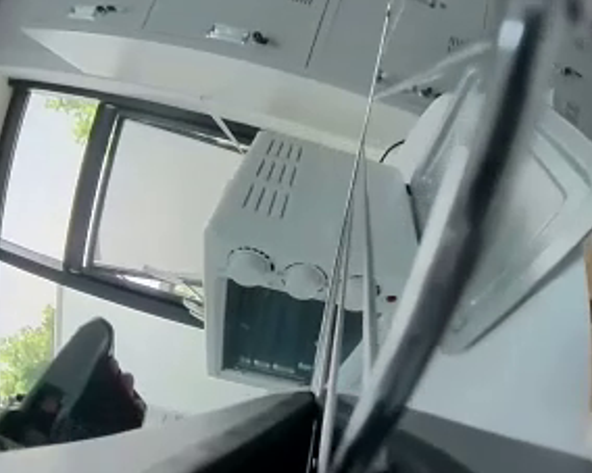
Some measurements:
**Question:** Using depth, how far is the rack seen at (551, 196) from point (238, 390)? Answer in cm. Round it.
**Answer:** 166 cm

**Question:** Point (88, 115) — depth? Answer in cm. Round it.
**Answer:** 145 cm

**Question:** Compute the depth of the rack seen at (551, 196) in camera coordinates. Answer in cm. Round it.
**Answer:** 21 cm

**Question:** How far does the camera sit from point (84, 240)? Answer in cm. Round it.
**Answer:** 142 cm

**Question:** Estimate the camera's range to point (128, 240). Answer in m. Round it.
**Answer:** 1.55 m

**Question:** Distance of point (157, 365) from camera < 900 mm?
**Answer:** no

